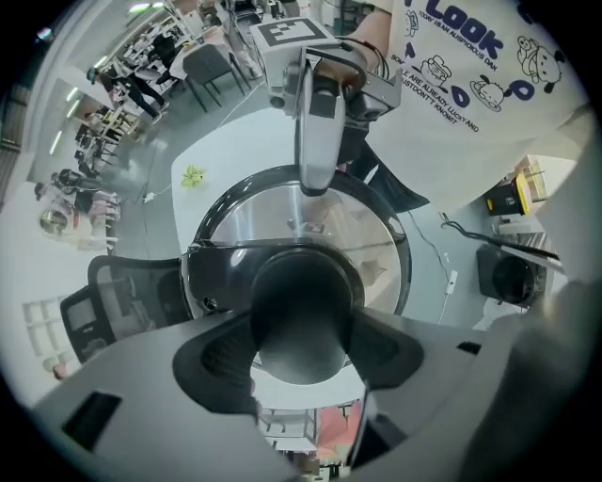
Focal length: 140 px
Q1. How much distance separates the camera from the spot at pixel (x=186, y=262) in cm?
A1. 10.1 cm.

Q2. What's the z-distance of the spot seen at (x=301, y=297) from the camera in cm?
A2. 7.4 cm.

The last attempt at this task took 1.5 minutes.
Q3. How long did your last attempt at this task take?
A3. The last attempt took 1.5 minutes.

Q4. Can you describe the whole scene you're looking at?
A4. I'm looking down at a white table with a large round metallic object with a black rim, and a dark rounded object is between my fingers. A second gripper-like device with a black-and-white marker on top is held over the table by someone in a white shirt with cartoon prints. Around the table there are chairs, cables on a grey floor, and other people and desks in the background.

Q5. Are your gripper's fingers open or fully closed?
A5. Partly open

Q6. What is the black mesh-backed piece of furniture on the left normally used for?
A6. Sitting on

